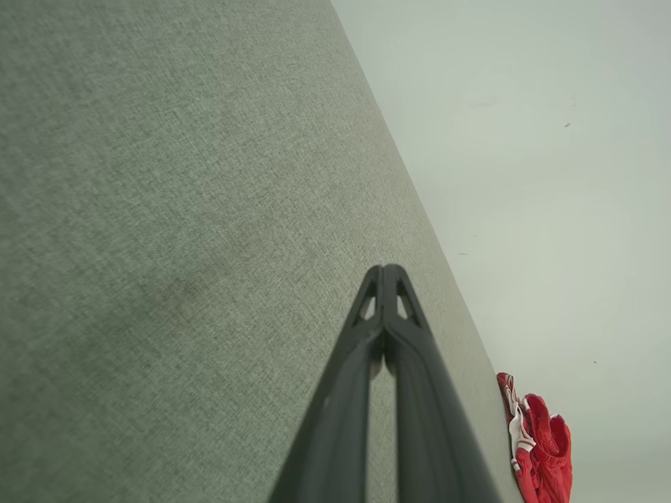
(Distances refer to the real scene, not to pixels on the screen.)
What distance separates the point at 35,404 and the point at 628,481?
1.321m

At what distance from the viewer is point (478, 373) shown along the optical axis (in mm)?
409

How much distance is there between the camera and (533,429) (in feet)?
1.595

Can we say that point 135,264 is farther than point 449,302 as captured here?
No

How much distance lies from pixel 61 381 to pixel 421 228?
32.3 cm

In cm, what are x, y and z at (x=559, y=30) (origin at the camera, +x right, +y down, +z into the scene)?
(30.5, -30.5, 41.5)

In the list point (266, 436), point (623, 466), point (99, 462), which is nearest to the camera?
point (99, 462)

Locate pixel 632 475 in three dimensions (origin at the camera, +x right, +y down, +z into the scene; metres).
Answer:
(0.821, 0.630, 0.828)

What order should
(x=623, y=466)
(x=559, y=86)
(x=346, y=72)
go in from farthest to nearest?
(x=623, y=466)
(x=559, y=86)
(x=346, y=72)

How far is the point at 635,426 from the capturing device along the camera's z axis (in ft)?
2.429

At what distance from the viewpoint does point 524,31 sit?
42.8cm

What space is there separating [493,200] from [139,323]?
569mm

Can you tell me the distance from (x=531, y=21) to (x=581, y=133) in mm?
181

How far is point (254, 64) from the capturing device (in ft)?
0.643

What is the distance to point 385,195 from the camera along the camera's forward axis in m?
0.301

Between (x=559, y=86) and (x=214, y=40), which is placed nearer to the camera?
(x=214, y=40)

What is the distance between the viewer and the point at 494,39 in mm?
443

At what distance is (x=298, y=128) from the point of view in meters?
0.213

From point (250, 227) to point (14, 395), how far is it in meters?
0.096

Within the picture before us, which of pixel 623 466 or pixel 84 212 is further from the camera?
pixel 623 466

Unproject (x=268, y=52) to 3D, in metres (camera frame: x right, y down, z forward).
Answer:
(-0.042, -0.124, 0.212)

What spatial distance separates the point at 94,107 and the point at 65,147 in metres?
0.019

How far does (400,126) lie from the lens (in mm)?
543
